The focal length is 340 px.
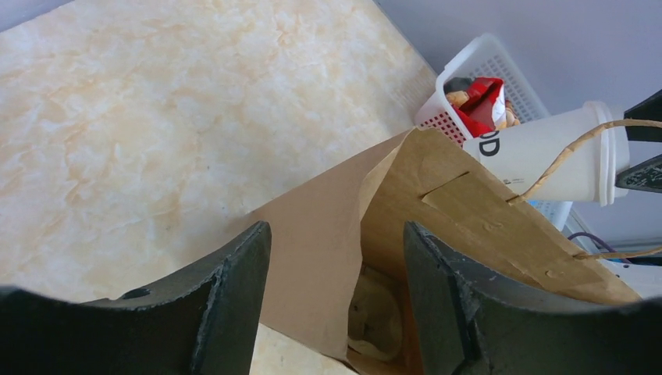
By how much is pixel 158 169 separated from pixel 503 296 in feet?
1.343

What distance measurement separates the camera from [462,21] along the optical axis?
2.185 ft

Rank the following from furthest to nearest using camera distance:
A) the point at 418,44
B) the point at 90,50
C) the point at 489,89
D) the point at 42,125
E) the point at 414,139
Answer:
the point at 418,44 > the point at 489,89 > the point at 90,50 > the point at 42,125 > the point at 414,139

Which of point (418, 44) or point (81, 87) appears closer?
point (81, 87)

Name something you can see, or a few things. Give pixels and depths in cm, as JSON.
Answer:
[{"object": "coffee", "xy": [546, 152], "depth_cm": 28.3}]

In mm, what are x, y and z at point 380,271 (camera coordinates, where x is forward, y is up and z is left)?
(463, -115, -60)

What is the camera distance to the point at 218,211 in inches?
16.47

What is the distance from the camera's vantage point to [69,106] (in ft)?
1.200

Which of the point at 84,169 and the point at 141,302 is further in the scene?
the point at 84,169

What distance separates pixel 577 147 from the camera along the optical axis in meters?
0.266

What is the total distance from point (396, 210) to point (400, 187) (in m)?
0.038

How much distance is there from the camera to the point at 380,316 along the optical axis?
18.17 inches

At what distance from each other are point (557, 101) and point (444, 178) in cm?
61.9

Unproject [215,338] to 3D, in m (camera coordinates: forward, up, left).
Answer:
(0.082, -0.037, 0.030)

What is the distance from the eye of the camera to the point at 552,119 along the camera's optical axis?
0.957ft

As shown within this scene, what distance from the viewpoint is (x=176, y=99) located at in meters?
0.425

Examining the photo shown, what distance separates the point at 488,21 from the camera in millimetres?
640

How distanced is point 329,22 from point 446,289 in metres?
0.588
